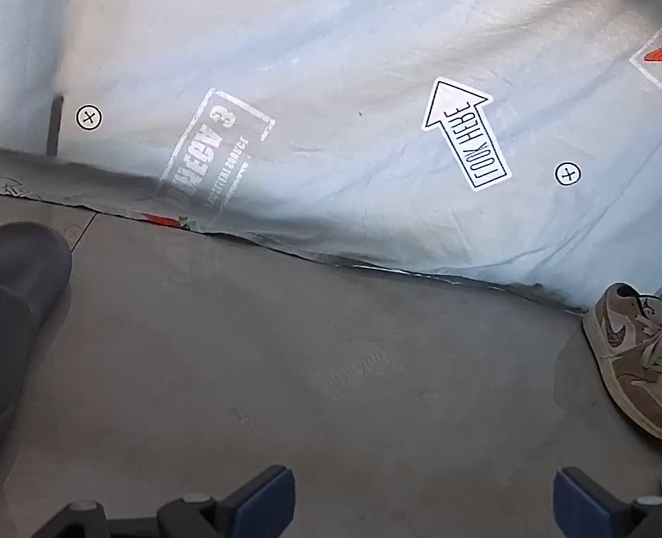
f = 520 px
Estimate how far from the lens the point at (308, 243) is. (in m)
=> Seen from the camera, the point at (308, 243) lies at a depth of 0.586 meters.
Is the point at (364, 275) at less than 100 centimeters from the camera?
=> Yes.
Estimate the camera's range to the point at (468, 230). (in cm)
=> The point at (468, 230) appears at a camera distance of 59.4 centimeters.
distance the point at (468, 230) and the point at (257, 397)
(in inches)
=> The estimated distance from the point at (257, 397) to the point at (468, 230) is 12.9 inches.
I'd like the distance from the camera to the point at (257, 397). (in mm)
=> Looking through the camera, the point at (257, 397) is about 390 millimeters away.
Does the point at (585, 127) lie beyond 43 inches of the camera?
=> No.
